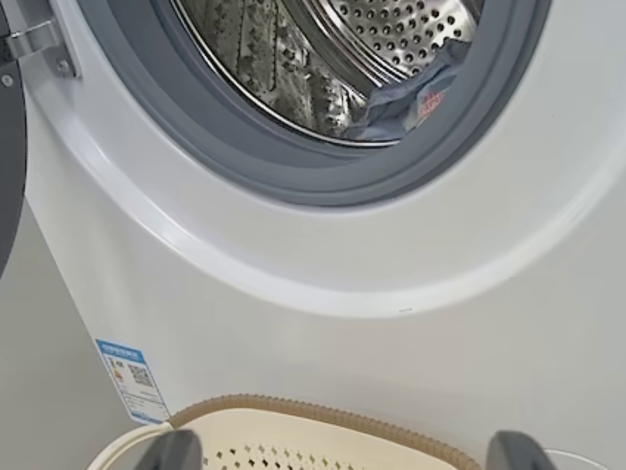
The surface at (323, 204): less than 700 millimeters from camera? Yes or no?
Answer:
Yes
The surface at (426, 19): less than 500 millimeters from camera? Yes or no?
Answer:
No
The surface at (329, 276): less than 1000 millimeters from camera? Yes or no?
Answer:
Yes
